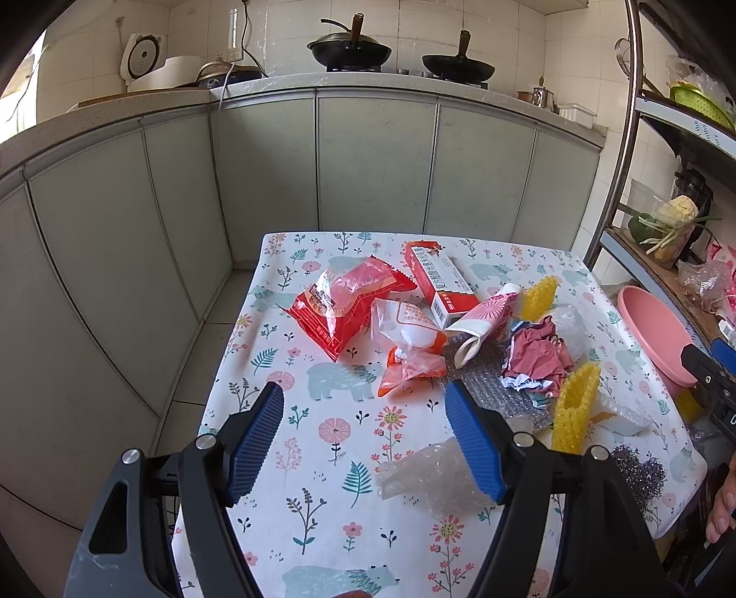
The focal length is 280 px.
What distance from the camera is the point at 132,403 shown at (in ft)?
1.494

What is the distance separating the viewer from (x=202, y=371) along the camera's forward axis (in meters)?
0.750

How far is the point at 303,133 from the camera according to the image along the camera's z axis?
779mm

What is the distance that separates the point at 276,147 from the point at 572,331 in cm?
95.5

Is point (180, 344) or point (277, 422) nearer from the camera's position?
point (277, 422)

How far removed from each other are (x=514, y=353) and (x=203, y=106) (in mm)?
1045

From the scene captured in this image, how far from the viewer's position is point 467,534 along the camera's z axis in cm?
13.1

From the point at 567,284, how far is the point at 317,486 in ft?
1.368

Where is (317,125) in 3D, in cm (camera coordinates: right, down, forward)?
(-15.8, -60.5, 76.5)

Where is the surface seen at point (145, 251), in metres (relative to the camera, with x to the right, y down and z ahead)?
(-0.530, -0.147, 0.518)

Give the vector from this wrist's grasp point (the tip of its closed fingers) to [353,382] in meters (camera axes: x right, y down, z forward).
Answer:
(-0.009, 0.021, 0.093)

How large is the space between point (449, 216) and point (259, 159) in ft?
2.384

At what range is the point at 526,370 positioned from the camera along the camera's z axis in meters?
0.183

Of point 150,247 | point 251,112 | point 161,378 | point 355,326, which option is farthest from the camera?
point 251,112

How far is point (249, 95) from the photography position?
25.95 inches

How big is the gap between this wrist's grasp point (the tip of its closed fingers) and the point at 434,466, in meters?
0.061

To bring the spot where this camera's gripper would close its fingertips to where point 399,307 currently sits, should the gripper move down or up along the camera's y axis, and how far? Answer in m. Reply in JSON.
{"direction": "up", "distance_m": 0.039}

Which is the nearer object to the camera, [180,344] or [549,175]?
[180,344]

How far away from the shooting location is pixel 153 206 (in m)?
0.524

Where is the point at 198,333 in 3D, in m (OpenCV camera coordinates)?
(-0.562, 0.068, 0.835)

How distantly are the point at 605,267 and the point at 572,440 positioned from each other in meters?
1.204

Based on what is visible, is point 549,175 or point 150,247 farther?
point 549,175

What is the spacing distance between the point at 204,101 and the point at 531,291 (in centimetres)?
101.5

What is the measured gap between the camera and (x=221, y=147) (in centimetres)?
76.8

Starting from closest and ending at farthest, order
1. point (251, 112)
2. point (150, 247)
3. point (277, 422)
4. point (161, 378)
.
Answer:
1. point (277, 422)
2. point (150, 247)
3. point (161, 378)
4. point (251, 112)

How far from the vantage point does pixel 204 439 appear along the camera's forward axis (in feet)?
0.230

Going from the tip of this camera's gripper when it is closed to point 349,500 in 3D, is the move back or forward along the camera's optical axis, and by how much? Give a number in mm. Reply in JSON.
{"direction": "forward", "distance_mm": 21}
